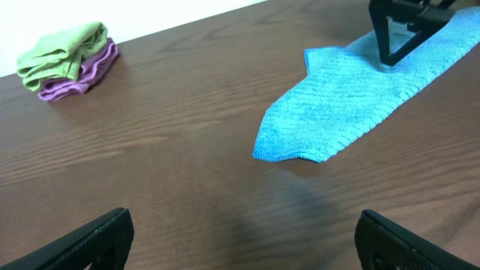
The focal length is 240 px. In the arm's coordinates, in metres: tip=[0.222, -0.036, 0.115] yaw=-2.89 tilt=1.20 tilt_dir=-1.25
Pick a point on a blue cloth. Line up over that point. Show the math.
Blue cloth: at (354, 89)
Where the gripper would land: below the image
Gap right in the image ≈ 0.123 m
Gap up in the image ≈ 0.211 m
Image right, in the arm's axes = (cos(yaw), sin(yaw)) = (cos(-2.89), sin(-2.89)) = (-0.969, -0.249)
Image up, in the arm's axes = (-sin(yaw), cos(yaw)) = (0.249, -0.969)
Move = gap right × image right + gap up × image up = 0.123 × (-0.969, -0.249) + 0.211 × (0.249, -0.969) = (-0.067, -0.235) m
New position = tip + move = (0.222, -0.036) + (-0.067, -0.235) = (0.155, -0.271) m
Distance to move = √((-0.067)² + (-0.235)²) = 0.244 m
Lined up before moving (within 0.02 m)? 0.244 ≥ 0.02, so no
